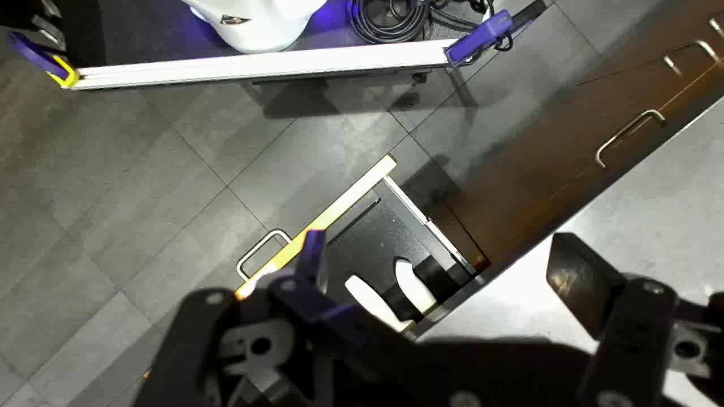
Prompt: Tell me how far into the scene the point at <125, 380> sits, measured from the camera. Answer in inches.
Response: It's about 64.5 inches away.

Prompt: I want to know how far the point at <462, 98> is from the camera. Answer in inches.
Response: The camera is 53.2 inches from the point at <462, 98>.

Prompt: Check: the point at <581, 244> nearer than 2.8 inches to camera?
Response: no

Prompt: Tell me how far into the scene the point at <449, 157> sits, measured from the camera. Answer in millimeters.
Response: 1379 millimeters.

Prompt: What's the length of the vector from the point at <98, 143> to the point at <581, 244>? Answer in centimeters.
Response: About 173.9 centimeters, straight-line.

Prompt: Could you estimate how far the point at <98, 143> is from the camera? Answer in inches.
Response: I'd say 59.7 inches.

